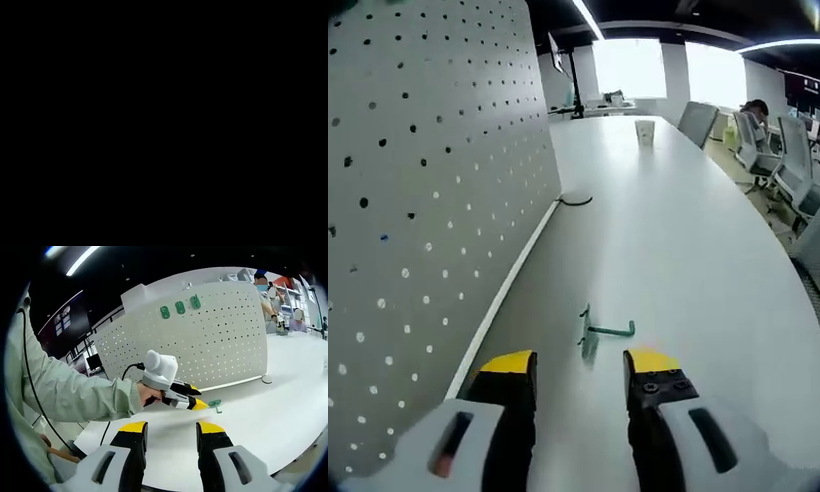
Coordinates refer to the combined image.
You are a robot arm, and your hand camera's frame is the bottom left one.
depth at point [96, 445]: 25.8 centimeters
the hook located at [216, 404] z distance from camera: 30.6 centimeters
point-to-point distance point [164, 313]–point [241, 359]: 30.8 centimeters
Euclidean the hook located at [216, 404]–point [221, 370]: 12.6 centimeters
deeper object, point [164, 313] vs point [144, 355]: point [144, 355]
